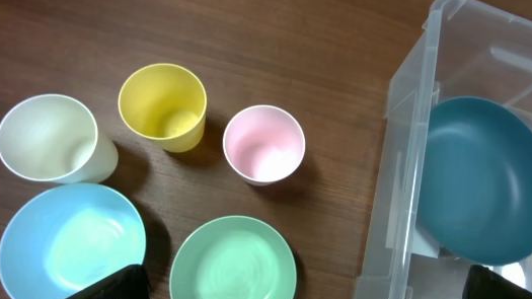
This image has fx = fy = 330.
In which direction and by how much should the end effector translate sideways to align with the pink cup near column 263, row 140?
52 mm to the left
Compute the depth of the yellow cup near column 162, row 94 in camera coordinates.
346 mm
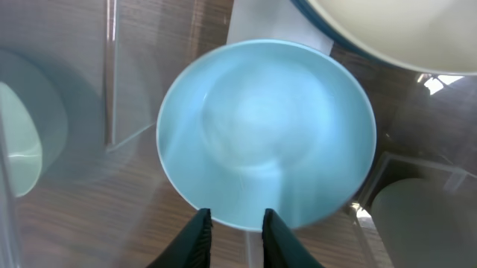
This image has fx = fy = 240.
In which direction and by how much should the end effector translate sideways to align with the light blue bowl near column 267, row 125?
22 mm to the right
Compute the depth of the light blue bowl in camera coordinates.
185 mm
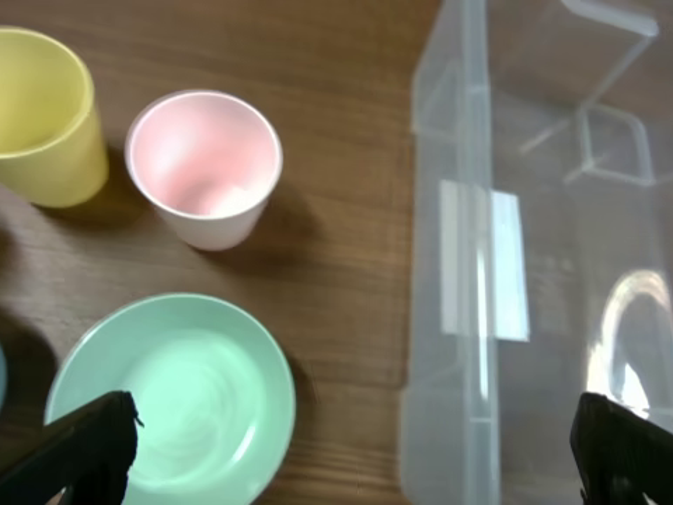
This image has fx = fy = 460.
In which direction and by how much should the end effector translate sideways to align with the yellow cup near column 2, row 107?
205 mm to the left
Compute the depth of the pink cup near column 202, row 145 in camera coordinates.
283 mm
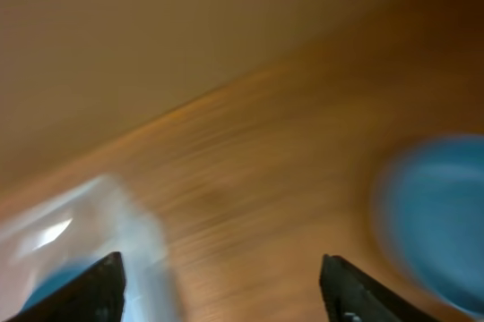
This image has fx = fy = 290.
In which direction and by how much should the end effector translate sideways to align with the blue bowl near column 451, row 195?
278 mm to the right
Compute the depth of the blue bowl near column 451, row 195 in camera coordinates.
365 mm
